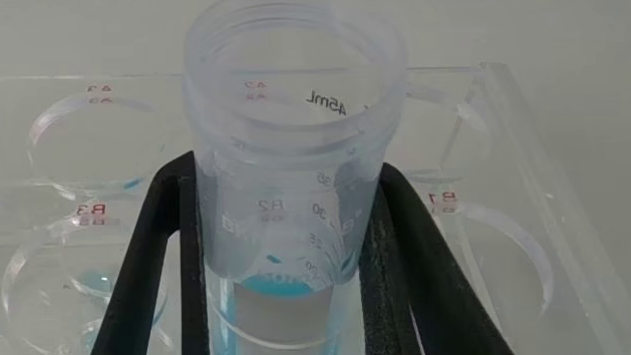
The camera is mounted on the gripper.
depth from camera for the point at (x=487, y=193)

253 millimetres

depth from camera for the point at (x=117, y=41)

279 millimetres

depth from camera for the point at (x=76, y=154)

238 millimetres

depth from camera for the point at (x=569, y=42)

318 millimetres

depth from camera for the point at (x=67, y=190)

225 millimetres

